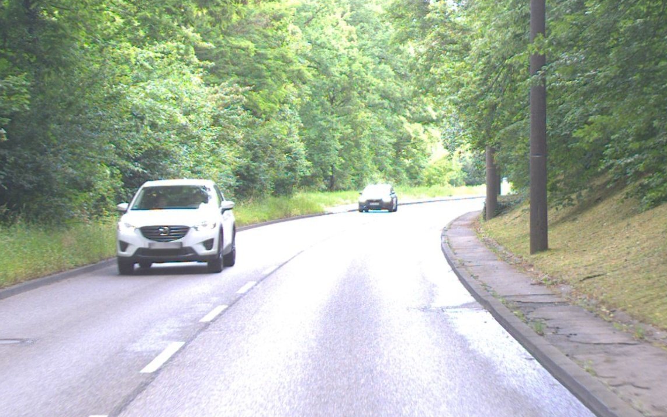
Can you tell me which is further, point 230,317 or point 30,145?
point 30,145

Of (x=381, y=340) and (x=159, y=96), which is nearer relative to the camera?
(x=381, y=340)

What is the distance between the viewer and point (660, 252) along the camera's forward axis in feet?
95.5

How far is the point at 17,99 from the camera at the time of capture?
125 feet

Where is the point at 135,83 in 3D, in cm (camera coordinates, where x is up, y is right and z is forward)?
(308, -491, 4968)

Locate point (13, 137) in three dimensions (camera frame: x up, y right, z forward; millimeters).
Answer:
(1201, -5458, 34241)

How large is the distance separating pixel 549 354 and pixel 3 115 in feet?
50.6

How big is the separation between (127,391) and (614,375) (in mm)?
3628

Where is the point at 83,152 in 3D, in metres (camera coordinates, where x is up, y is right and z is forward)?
(1.09, -4.94, 39.64)

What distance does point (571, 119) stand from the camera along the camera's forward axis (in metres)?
44.0

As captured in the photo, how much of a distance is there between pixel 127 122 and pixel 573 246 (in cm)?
1307

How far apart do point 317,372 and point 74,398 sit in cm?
269

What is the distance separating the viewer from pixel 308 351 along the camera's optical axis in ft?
60.6

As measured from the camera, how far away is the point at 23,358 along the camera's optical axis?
18.1 m

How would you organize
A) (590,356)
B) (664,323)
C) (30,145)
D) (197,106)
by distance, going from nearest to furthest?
(590,356), (664,323), (30,145), (197,106)

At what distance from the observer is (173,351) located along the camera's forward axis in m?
18.6

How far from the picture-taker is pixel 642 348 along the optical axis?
1717 cm

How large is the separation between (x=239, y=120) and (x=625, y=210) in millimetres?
25757

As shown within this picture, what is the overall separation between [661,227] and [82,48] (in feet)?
46.5

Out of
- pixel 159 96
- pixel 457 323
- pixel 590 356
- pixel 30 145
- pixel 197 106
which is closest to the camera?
pixel 590 356

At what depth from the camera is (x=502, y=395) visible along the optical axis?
48.4 feet

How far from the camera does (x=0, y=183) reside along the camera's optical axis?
35.1 metres

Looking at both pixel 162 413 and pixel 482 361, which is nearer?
pixel 162 413
